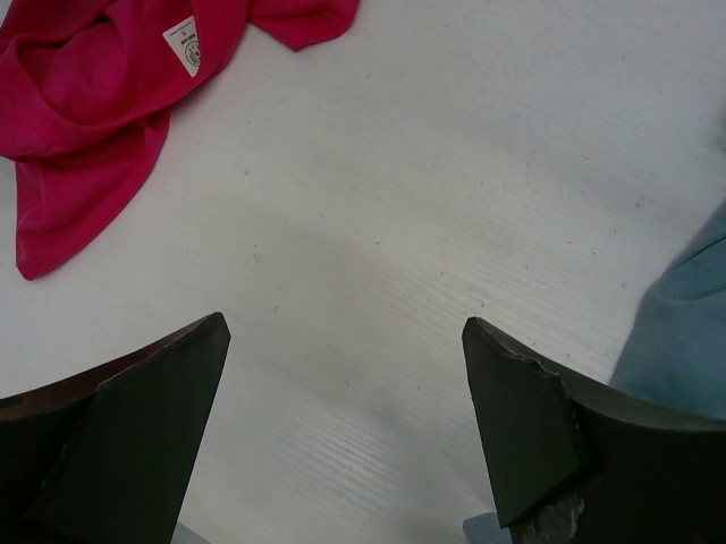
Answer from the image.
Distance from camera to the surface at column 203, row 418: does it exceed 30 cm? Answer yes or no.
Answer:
No.
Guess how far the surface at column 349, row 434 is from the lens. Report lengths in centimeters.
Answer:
About 25.1 cm.
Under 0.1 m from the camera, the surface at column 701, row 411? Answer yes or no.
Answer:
No.
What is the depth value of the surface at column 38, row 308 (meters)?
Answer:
Looks like 0.287 m.
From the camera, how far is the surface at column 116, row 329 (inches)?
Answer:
The camera is 11.0 in from the surface at column 116, row 329.
